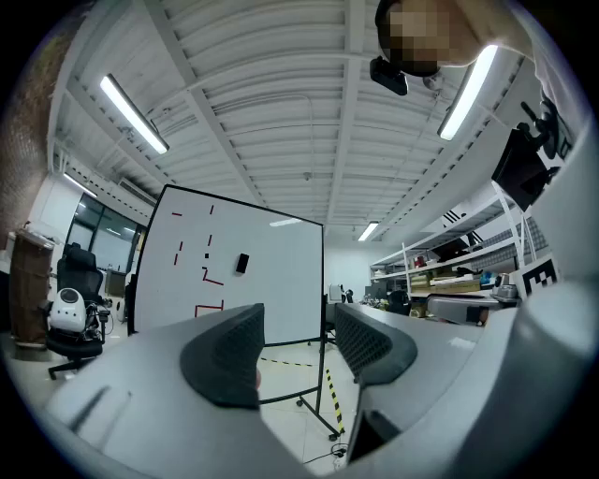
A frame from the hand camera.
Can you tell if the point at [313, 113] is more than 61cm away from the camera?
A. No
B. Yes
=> B
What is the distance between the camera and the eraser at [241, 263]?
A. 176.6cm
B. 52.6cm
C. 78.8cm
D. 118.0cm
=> C
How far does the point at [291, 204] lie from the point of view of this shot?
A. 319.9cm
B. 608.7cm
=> A
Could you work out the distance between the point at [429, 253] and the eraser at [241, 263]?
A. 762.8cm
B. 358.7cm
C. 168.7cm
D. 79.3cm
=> B
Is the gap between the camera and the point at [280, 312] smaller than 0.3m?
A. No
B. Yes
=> A
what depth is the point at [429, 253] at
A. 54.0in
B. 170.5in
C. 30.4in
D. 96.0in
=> D
